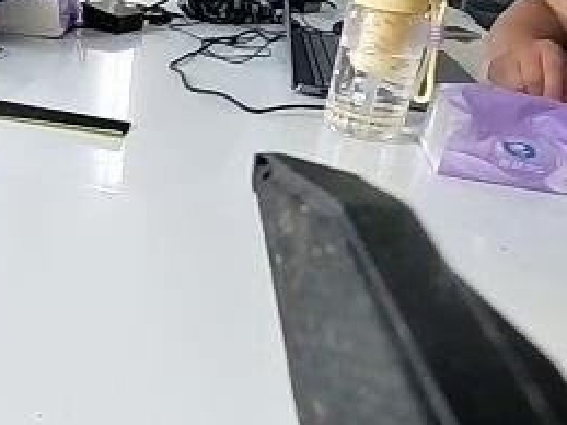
measured depth of the point at (x=270, y=77): 32.2 in
depth of the point at (x=204, y=224): 17.9 in
camera depth of the point at (x=193, y=272): 15.7 in
